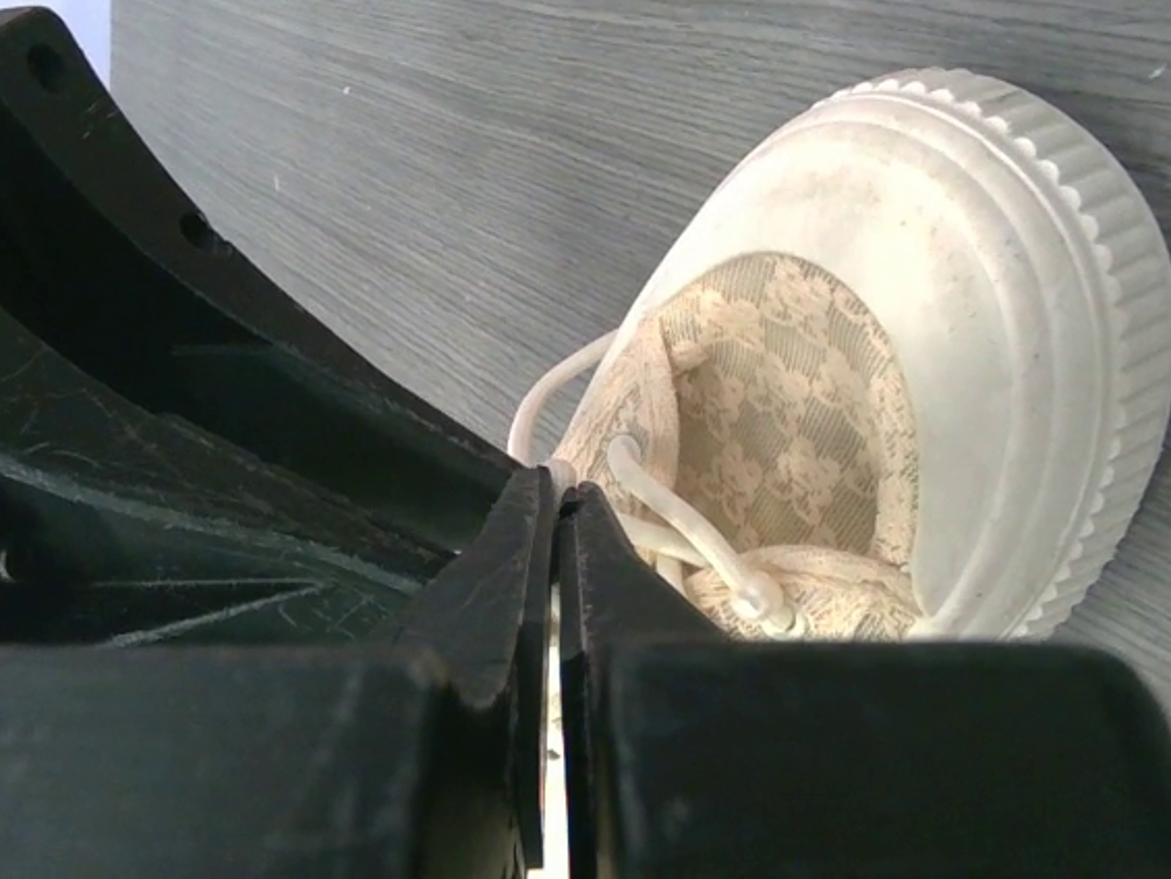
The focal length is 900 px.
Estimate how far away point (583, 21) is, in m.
0.24
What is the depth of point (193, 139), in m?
0.45
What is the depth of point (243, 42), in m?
0.39
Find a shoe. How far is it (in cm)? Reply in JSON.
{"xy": [834, 314], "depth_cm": 14.6}
